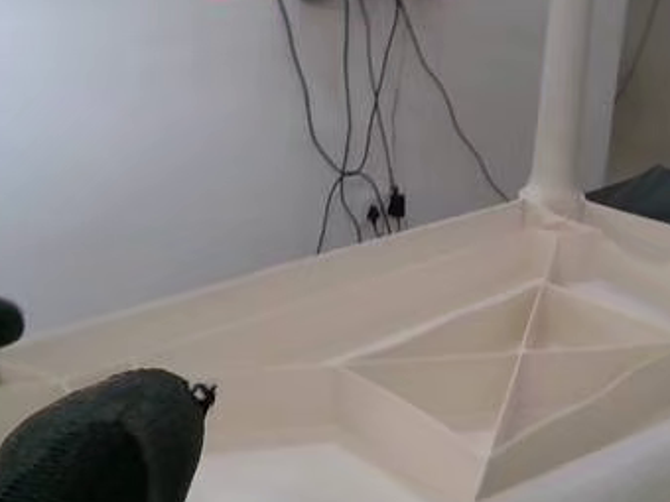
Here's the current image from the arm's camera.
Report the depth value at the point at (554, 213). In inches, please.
roughly 23.8 in

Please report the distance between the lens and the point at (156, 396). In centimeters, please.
roughly 8.8 cm

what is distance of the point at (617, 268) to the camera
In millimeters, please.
roughly 529 mm

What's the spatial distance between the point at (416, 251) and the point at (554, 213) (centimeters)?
roughly 12.1 cm

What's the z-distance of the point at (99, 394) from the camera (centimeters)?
roughly 8.7 cm

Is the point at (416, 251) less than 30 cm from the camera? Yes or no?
no

